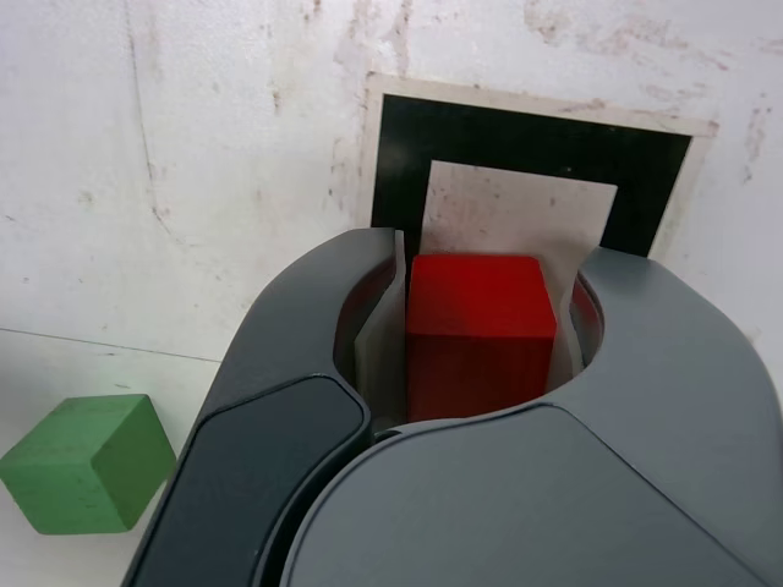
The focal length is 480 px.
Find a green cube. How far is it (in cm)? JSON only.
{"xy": [86, 462], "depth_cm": 17.6}
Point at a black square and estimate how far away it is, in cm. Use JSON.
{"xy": [529, 140], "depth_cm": 15.0}
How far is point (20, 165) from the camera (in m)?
0.168
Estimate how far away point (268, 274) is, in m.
0.179
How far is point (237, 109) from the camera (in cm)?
15.3
